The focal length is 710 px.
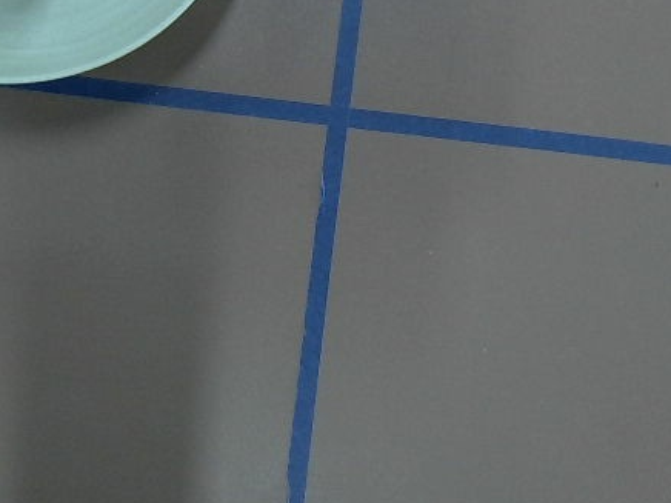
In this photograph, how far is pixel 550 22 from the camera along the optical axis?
372 millimetres

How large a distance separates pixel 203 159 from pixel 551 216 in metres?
0.18

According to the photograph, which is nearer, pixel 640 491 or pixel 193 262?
pixel 193 262

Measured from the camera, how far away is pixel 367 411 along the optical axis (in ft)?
1.22

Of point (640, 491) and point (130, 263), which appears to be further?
point (640, 491)

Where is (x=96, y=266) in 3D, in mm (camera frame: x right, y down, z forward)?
(-122, 8, 357)

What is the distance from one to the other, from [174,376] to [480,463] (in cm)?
16.4

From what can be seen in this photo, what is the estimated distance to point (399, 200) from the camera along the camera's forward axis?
14.51 inches

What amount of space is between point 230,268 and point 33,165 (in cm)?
11.3

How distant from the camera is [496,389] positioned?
1.235 feet

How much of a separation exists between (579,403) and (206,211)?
217 mm

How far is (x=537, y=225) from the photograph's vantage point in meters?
0.38

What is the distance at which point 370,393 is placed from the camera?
371 millimetres

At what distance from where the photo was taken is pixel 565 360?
0.38 m

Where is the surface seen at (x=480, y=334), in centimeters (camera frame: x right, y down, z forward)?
(7.5, 4.3, 37.5)

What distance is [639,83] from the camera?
1.237 ft

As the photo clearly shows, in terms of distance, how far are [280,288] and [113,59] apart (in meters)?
0.14

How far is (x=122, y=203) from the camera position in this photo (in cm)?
35.6

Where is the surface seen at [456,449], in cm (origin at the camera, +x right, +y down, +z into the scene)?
(6.2, 10.2, 37.6)

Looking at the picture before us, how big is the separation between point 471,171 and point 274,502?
19.8 centimetres
